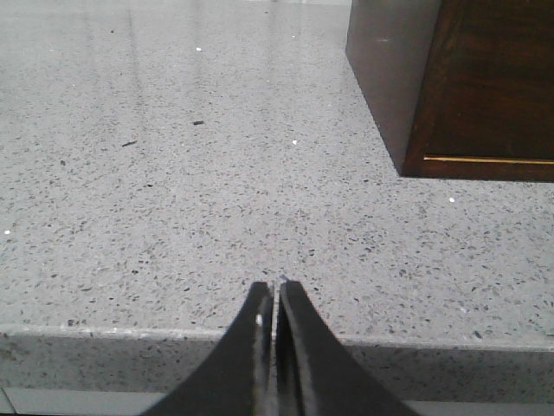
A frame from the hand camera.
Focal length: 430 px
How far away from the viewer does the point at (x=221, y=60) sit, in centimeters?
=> approx. 44.5 cm
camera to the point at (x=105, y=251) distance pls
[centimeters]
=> approx. 20.6 cm
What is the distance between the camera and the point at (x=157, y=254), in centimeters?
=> approx. 20.5 cm
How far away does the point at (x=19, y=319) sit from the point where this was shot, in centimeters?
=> approx. 17.4 cm
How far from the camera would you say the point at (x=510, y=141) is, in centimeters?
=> approx. 24.9 cm
